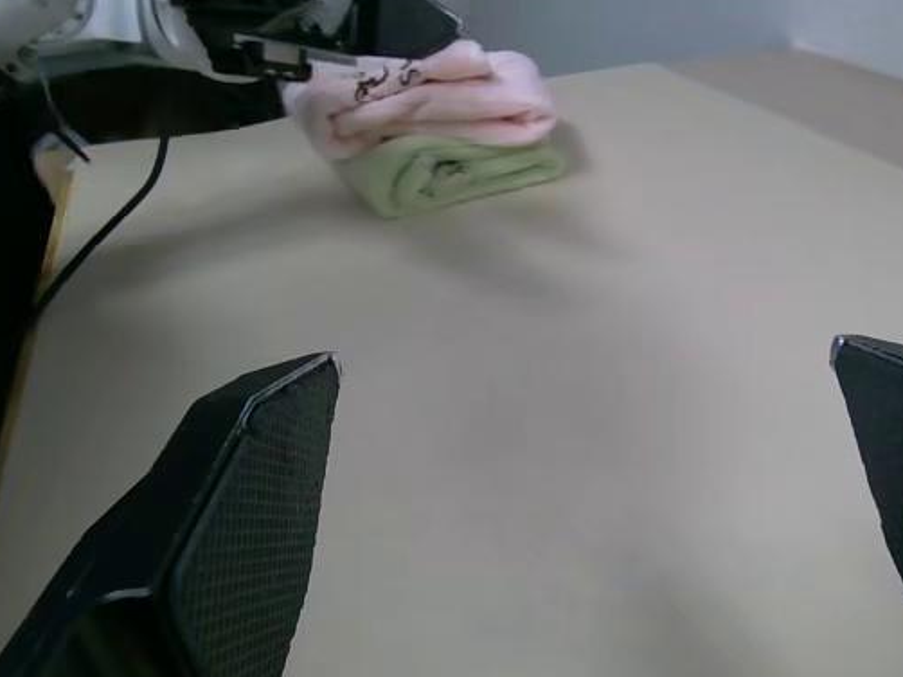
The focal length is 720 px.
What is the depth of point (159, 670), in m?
0.057
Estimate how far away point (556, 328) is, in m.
0.370
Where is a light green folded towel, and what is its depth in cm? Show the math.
Position in the image: (459, 171)
Edges: (351, 187), (559, 145)
Size in the image = sqrt((559 - 351)^2 + (187 - 145)^2) = 212 px
Actual size: about 15.5 cm
Distance = focal length * actual size / size in the image = 720 * 15.5 / 212 = 52.6 cm
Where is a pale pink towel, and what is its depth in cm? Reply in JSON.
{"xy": [432, 85], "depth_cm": 48.1}
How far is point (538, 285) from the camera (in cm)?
41.1
